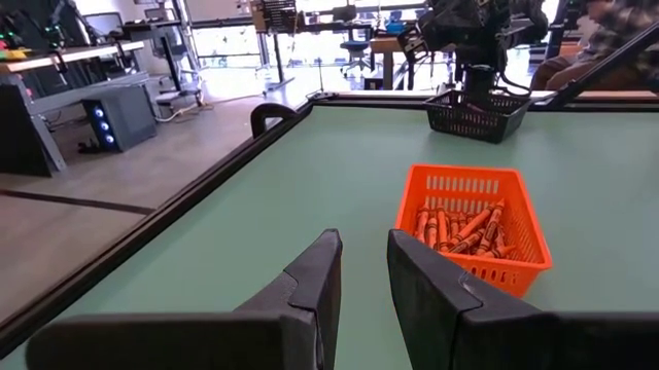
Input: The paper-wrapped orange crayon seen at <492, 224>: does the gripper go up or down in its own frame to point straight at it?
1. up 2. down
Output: 2
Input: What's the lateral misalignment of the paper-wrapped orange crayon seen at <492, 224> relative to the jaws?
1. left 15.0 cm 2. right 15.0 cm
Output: 2
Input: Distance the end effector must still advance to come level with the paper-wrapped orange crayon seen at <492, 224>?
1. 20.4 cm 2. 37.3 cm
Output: 1
